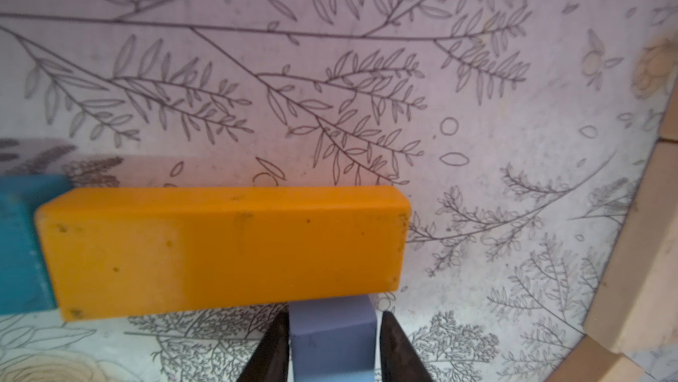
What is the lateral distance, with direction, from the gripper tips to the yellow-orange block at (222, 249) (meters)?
left: 0.029 m
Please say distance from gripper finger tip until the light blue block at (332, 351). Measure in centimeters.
around 1.4 cm
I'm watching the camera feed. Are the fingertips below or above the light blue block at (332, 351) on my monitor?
above
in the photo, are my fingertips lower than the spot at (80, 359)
no
